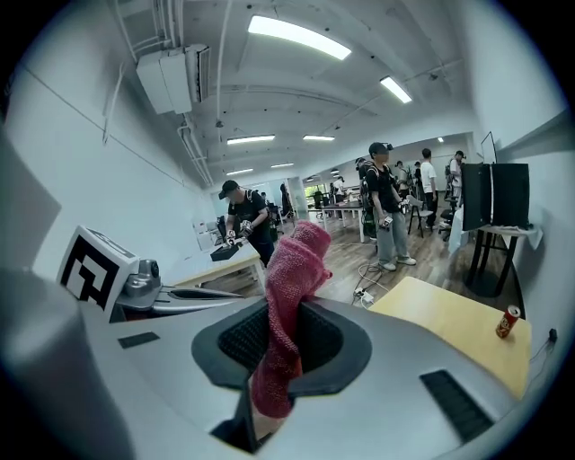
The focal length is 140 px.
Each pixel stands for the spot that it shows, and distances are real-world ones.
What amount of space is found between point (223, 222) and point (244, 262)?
6.730 ft

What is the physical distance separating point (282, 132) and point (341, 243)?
417.1cm

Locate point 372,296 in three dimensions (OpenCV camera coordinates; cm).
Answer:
(91.5, 75.4, 120.0)

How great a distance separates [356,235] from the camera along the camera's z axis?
3003 millimetres

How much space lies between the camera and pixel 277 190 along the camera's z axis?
6.041m

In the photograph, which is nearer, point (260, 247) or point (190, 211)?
point (260, 247)

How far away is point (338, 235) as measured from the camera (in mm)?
3314

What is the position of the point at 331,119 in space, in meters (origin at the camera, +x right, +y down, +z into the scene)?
(1.499, -3.492, 3.629)

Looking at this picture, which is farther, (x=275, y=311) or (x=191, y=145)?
(x=191, y=145)

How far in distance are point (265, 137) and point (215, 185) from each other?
3.399 meters

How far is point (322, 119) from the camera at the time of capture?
362.0 centimetres

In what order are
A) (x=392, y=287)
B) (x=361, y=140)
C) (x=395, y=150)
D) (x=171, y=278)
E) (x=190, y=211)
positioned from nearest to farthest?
(x=171, y=278) < (x=392, y=287) < (x=190, y=211) < (x=395, y=150) < (x=361, y=140)

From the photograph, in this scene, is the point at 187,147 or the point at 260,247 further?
the point at 187,147

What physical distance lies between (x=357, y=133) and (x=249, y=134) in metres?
3.802

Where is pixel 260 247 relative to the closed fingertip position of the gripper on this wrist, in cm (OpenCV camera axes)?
(-33.5, 24.2, 171.4)

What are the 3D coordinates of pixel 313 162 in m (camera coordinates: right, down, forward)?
(1.293, -3.049, 6.065)

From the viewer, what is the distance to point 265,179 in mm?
5817

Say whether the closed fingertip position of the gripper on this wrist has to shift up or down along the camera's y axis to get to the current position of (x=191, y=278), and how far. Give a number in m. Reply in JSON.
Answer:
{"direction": "down", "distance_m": 0.396}

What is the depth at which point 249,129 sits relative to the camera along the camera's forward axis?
3632 mm

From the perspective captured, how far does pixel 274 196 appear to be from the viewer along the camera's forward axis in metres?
6.085

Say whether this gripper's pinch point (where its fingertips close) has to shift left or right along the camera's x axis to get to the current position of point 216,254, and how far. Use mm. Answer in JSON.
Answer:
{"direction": "left", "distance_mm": 694}

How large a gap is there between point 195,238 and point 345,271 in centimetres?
316.3

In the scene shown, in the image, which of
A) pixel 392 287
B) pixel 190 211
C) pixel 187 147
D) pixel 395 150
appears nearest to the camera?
pixel 392 287

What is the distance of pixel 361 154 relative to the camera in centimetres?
424.3

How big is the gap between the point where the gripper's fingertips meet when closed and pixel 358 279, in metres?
1.884

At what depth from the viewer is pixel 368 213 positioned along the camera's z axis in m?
1.704

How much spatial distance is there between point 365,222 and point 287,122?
3843mm
